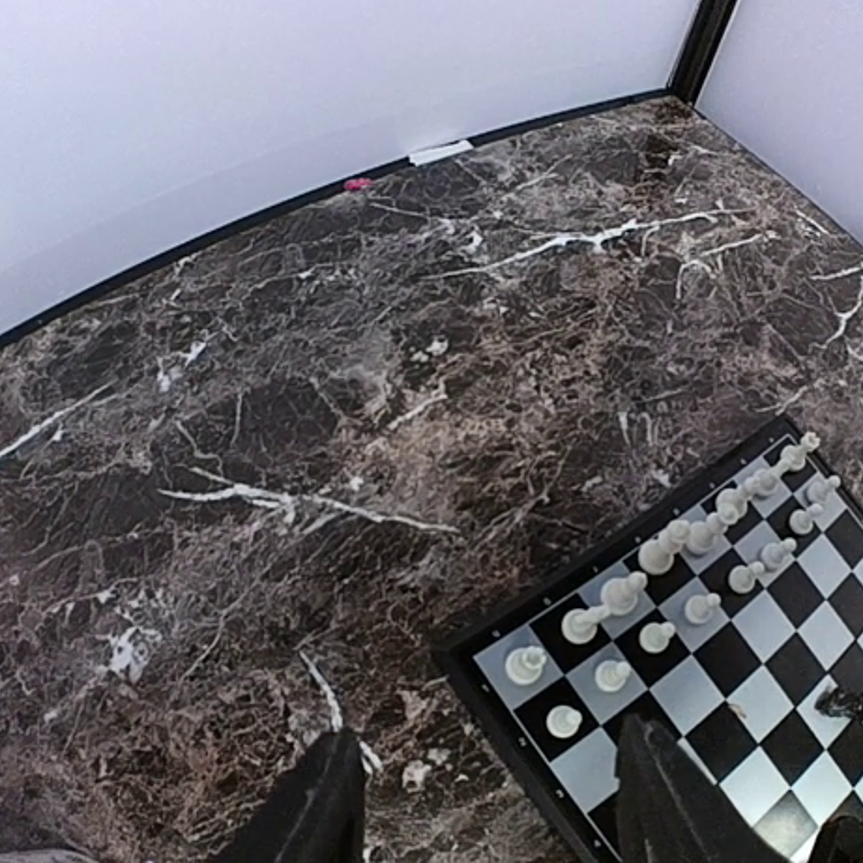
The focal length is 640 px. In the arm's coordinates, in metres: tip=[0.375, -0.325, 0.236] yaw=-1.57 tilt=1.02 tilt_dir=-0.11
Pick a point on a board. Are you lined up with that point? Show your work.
Board: at (843, 618)
Going straight down, the gripper lands at: (414, 783)
Error right in the image ~ 0.249 m
Error up in the image ~ 0.074 m
Image right, in the arm's axes = (cos(yaw), sin(yaw)) = (cos(-1.57), sin(-1.57)) = (0.001, -1.000)
Image up, in the arm's axes = (-sin(yaw), cos(yaw)) = (1.000, 0.001)
Move = error right * image right + error up * image up = 0.249 * (0.001, -1.000) + 0.074 * (1.000, 0.001) = (0.074, -0.249) m
Goal = tip + move = (0.375, -0.325) + (0.074, -0.249) = (0.449, -0.574) m
Distance to move = sqrt(0.074**2 + (-0.249)**2) = 0.260 m
Lined up (within 0.02 m)? 0.260 >= 0.02, so no
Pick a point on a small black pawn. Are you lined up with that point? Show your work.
Small black pawn: at (856, 704)
Going straight down, the gripper lands at: (414, 783)
Error right in the image ~ 0.238 m
Error up in the image ~ 0.020 m
Image right, in the arm's axes = (cos(yaw), sin(yaw)) = (cos(-1.57), sin(-1.57)) = (0.001, -1.000)
Image up, in the arm's axes = (-sin(yaw), cos(yaw)) = (1.000, 0.001)
Move = error right * image right + error up * image up = 0.238 * (0.001, -1.000) + 0.020 * (1.000, 0.001) = (0.020, -0.238) m
Goal = tip + move = (0.375, -0.325) + (0.020, -0.238) = (0.395, -0.563) m
Distance to move = sqrt(0.020**2 + (-0.238)**2) = 0.239 m
Lined up (within 0.02 m)? 0.239 >= 0.02, so no
